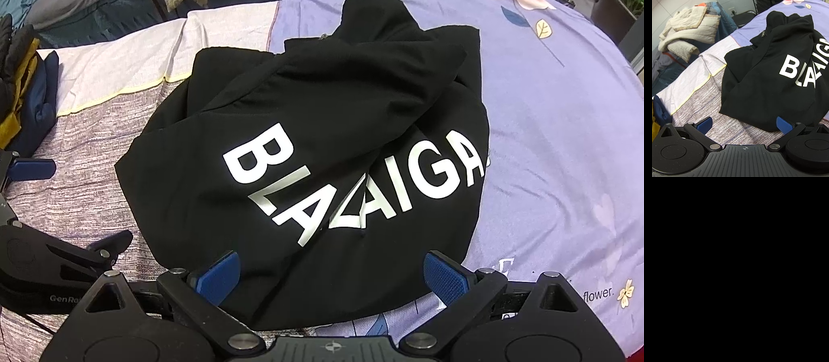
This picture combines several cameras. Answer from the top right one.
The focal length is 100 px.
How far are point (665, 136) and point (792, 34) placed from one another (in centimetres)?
33.0

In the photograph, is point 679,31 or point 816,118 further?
point 679,31

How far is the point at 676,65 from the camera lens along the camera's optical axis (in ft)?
2.324

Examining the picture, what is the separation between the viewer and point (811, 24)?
20.0 cm

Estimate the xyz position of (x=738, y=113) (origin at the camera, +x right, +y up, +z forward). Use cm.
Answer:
(-0.6, -6.6, 26.8)

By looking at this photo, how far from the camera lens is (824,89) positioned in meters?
0.217

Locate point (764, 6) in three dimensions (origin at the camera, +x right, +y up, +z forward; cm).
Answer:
(24.4, 86.1, 78.6)

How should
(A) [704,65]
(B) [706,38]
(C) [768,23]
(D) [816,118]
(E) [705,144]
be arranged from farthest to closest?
(B) [706,38]
(A) [704,65]
(C) [768,23]
(D) [816,118]
(E) [705,144]

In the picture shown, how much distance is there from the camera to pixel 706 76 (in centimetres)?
40.8

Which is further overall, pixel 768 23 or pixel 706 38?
pixel 706 38

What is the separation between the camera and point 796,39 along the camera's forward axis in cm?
22.6

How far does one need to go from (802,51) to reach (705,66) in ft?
1.258

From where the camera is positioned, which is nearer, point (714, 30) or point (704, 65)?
point (704, 65)

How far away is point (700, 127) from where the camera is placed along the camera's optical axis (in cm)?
10.2

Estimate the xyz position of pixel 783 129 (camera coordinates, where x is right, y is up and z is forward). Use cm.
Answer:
(5.3, -5.0, 11.0)

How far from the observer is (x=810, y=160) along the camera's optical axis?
0.034 m

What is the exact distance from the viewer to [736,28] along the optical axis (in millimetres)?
775

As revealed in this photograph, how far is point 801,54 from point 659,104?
2.059ft

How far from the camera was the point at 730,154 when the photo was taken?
0.172 ft

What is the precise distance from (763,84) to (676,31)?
0.726m

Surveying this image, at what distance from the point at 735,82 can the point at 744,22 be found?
2.647 ft

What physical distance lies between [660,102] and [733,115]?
43.6cm

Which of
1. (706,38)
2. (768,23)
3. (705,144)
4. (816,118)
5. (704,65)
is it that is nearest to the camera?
(705,144)
